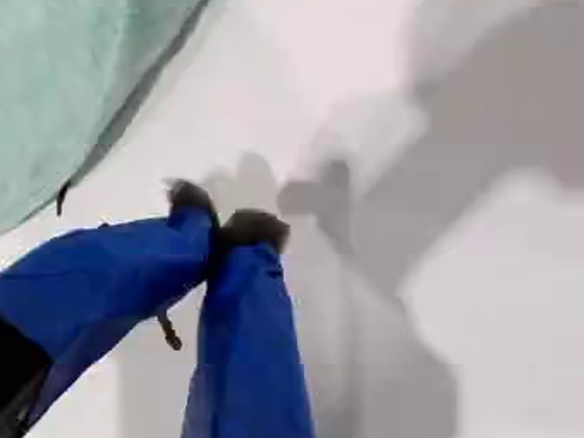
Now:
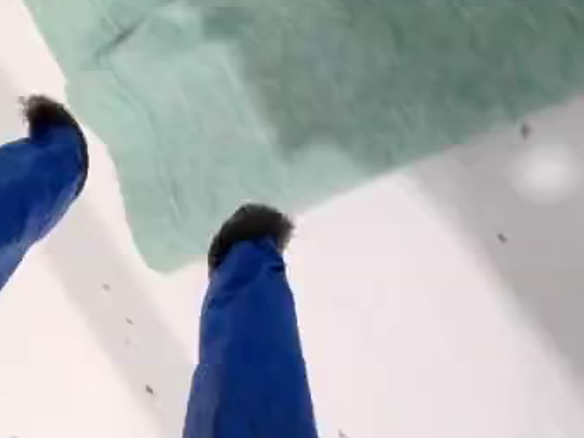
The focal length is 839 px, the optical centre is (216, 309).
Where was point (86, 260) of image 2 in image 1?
out of view
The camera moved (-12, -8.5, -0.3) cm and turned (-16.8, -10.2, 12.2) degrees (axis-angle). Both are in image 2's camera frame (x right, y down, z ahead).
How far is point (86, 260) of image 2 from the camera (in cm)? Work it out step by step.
Match in image 1: out of view, so can't triangulate
Estimated depth ~ 31.7 cm
